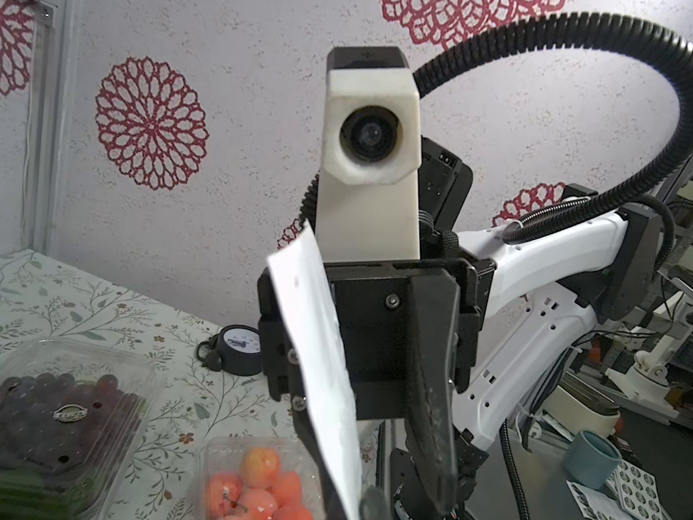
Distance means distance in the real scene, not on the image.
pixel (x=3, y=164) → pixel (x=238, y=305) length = 44 cm
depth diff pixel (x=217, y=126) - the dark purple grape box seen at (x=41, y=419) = 36 cm
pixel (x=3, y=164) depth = 70 cm
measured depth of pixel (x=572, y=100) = 62 cm
